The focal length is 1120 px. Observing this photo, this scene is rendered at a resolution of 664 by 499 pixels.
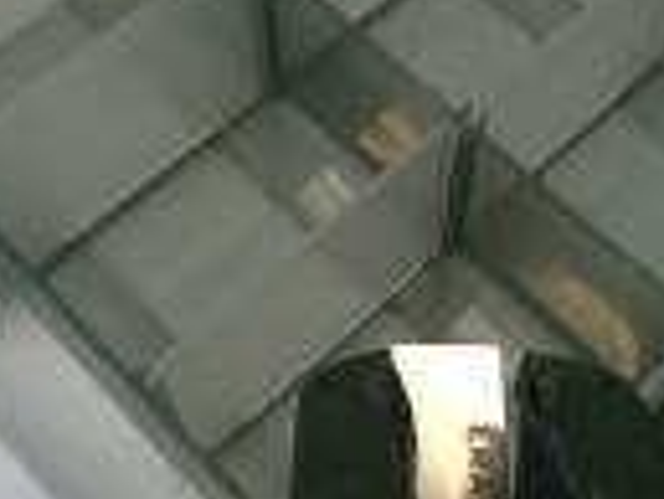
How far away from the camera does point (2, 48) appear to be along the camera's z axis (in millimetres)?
233

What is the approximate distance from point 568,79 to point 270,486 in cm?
8.7

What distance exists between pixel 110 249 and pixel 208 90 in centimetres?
3.5

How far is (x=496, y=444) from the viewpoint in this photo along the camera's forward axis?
0.314 feet

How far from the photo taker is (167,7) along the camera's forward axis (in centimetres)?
18.6

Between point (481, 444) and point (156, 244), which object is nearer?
point (481, 444)

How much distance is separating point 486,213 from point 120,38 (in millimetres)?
65

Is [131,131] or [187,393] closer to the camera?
[187,393]

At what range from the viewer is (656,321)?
168 millimetres

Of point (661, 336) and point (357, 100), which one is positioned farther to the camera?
point (357, 100)

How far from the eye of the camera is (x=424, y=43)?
23.4 cm

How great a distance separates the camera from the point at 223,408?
0.18 m

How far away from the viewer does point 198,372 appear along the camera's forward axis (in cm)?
16.1

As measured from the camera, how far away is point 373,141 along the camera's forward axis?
0.21 metres

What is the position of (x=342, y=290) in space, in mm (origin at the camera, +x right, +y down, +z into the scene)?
(2, 7, 182)

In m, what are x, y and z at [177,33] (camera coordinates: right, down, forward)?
(-0.025, -0.035, 0.192)

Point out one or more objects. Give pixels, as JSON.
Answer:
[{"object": "smoky clear plastic compartment box", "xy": [563, 151]}]
